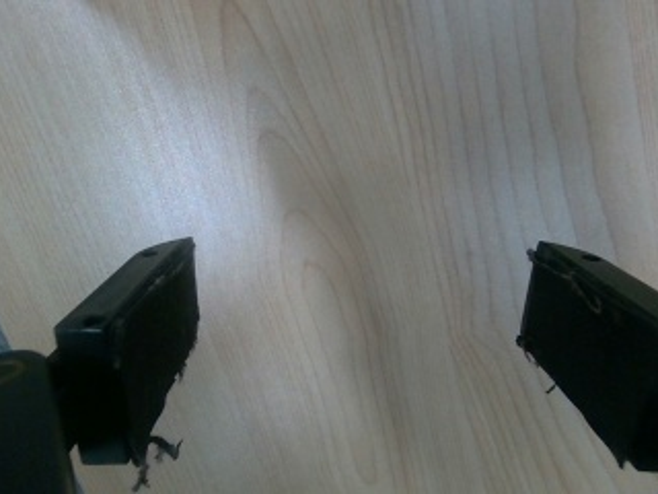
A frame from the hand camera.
The distance between the lens and point (144, 79) is 15 centimetres.
The distance between the lens and point (280, 340) is 18 centimetres.
The distance between the lens and point (560, 106) is 16 centimetres.
The distance between the lens and point (354, 136) is 16 centimetres.
The distance between the lens and point (603, 54) is 16 centimetres.
The distance between the lens and point (19, 311) is 17 centimetres.
Point (264, 103) is at a depth of 16 centimetres.
